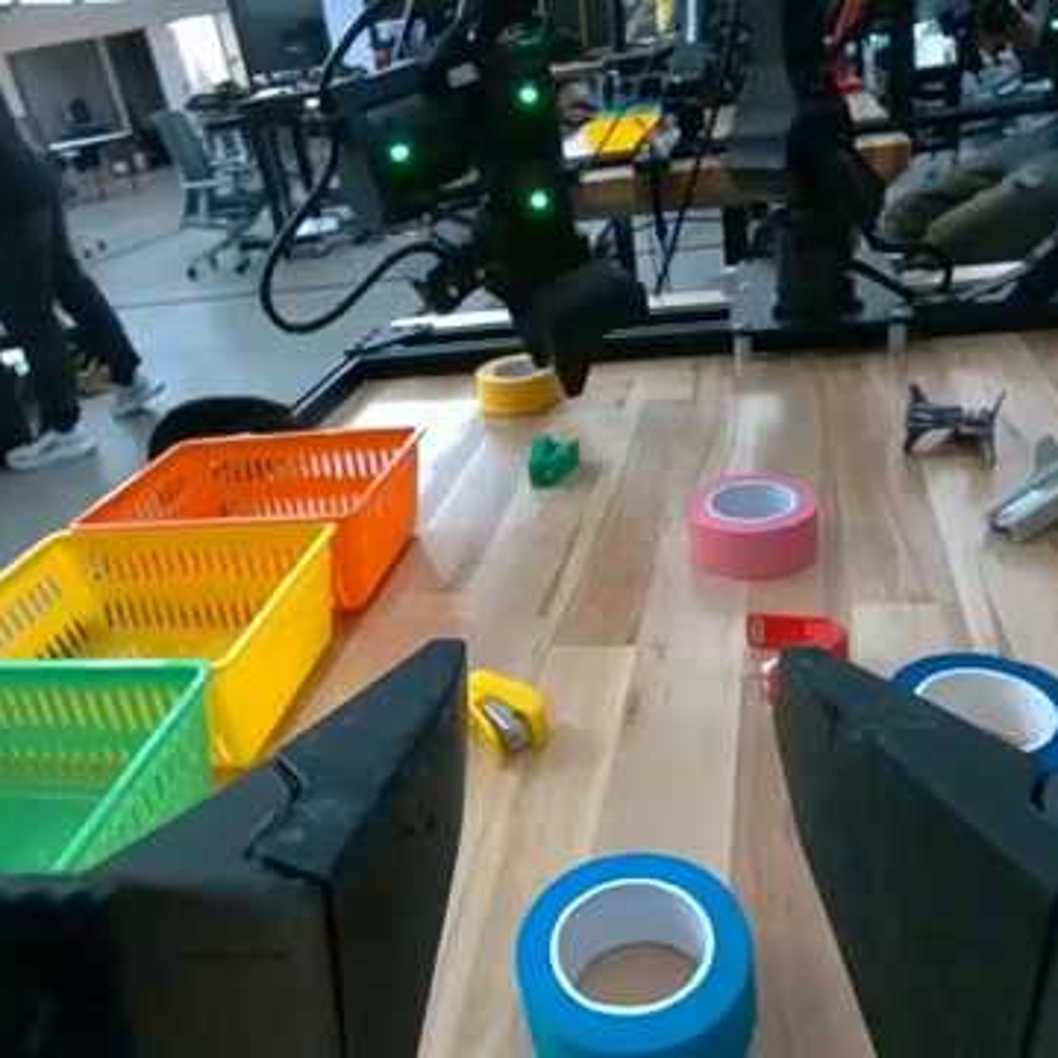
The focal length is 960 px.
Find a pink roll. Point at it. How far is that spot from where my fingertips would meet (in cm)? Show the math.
Where the fingertips would meet: at (627, 704), depth ≈ 11.0 cm
Pink roll: at (756, 509), depth ≈ 46.3 cm
Ahead = object depth − fingertip depth = 46.3 − 11.0 = 35.3 cm
Right of the fingertips ≈ 9.6 cm
Down from the fingertips ≈ -3.2 cm
Total distance = √(ahead² + right² + down²) = √(35.3² + 9.6² + (-3.2)²) = 36.7 cm
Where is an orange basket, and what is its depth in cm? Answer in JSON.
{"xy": [327, 474], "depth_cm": 53.7}
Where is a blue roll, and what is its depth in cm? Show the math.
Pixel: (639, 897)
Opposite edges: (518, 956), (750, 956)
Span in the image = 750 − 518 = 232 px
Actual span ≈ 5.9 cm
Distance from the camera = focal length × actual span ÷ span in the image = 960 × 5.9 ÷ 232 = 24.4 cm
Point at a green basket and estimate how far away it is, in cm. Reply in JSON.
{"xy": [7, 765], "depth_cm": 36.7}
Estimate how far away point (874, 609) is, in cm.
40.3
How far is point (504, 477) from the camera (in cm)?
58.5
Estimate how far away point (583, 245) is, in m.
0.588
